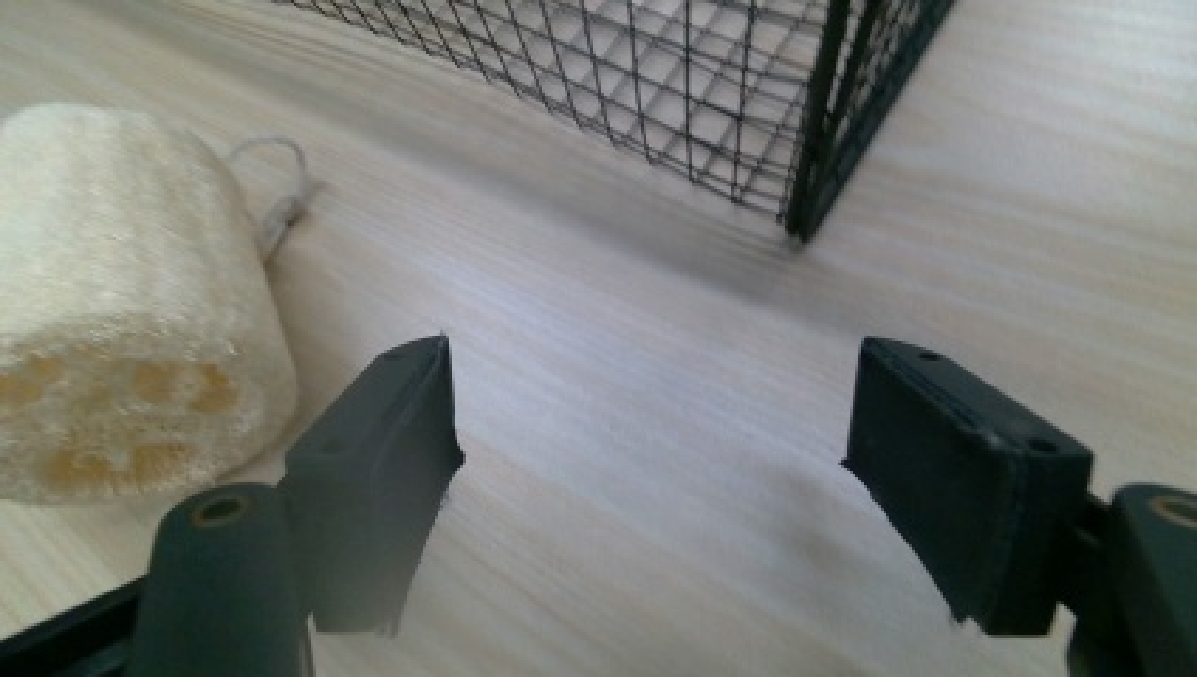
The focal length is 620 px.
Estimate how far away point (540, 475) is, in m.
0.144
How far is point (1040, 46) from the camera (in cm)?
17.3
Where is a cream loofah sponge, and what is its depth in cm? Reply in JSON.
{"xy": [148, 373], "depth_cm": 11.9}
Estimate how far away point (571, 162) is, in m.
0.182
